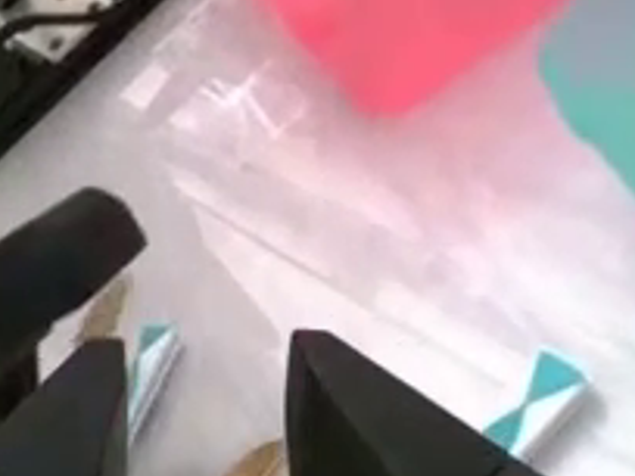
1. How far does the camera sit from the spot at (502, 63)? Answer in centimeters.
39.8 centimetres.
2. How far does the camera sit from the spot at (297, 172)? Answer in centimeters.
41.6 centimetres.
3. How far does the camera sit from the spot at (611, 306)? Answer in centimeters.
30.8 centimetres.
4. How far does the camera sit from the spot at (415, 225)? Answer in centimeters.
36.5 centimetres.
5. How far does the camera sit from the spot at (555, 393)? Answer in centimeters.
28.9 centimetres.
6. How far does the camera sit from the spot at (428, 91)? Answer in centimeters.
40.5 centimetres.
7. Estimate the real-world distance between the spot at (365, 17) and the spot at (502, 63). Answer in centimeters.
5.7 centimetres.
